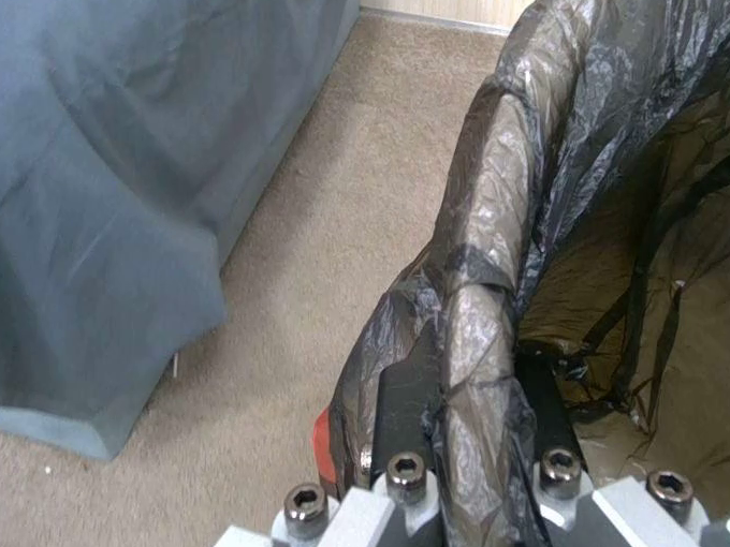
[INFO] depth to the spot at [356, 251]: 0.692 metres
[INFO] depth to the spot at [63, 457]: 0.555 metres
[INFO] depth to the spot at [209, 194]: 0.519 metres
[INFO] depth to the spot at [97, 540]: 0.504 metres
